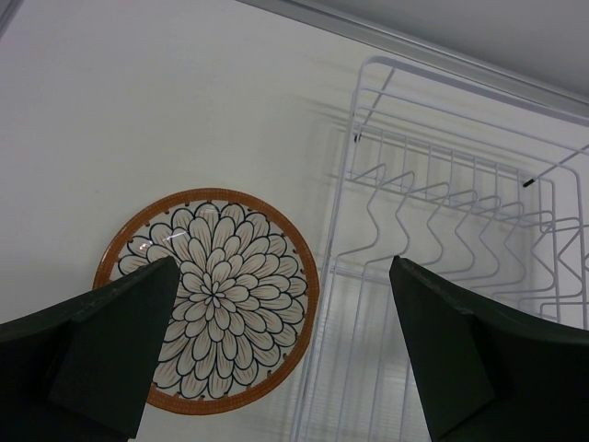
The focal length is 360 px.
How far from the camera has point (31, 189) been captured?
36.3 cm

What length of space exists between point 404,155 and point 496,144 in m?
0.14

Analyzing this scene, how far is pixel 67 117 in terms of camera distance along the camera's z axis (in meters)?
0.39

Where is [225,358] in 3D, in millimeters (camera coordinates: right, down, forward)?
(-70, 131, 344)

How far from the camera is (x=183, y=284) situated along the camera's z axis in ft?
1.17

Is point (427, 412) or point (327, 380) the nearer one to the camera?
point (427, 412)

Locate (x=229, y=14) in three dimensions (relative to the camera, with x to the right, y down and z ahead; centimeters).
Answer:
(-8.9, -26.9, 46.6)

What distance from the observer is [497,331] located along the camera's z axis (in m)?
0.07

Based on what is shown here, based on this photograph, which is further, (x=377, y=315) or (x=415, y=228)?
(x=415, y=228)

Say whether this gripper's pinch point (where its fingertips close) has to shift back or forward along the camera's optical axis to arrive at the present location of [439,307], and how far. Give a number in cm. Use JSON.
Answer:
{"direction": "back", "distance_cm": 5.1}

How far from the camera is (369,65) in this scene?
483 millimetres

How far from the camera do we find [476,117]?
48.9cm

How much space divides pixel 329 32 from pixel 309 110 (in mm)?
127

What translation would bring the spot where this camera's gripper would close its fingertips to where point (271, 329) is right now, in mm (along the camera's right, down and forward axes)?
(-19, 88, 209)

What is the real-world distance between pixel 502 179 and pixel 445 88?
5.70 inches

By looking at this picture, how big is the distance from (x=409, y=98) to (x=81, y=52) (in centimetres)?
40.5

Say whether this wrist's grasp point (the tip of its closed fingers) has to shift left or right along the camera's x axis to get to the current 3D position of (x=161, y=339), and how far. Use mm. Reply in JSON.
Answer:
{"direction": "left", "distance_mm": 44}

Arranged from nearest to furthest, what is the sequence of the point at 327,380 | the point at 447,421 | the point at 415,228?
the point at 447,421
the point at 327,380
the point at 415,228

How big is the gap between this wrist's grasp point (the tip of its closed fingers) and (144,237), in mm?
242

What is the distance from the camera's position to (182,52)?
1.435ft

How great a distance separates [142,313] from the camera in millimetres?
116

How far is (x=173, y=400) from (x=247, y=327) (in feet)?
0.29

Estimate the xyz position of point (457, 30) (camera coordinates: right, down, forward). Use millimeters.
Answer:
(227, -271, 508)

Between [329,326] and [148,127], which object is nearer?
[329,326]

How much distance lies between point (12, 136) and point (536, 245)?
609 millimetres

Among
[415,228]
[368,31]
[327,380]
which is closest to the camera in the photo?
[327,380]

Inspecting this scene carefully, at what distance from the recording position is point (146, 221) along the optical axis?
34.5cm
